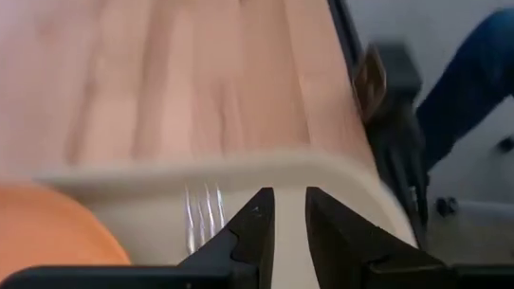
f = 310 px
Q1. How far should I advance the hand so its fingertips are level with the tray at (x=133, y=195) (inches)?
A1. 3.8in

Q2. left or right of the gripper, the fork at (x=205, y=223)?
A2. left

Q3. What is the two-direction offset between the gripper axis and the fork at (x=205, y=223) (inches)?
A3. 1.9in left, 2.4in down

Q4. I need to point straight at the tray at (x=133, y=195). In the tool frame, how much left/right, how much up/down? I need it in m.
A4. 0.101m left, 0.047m down

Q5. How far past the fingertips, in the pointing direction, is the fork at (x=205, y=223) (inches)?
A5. 3.2in

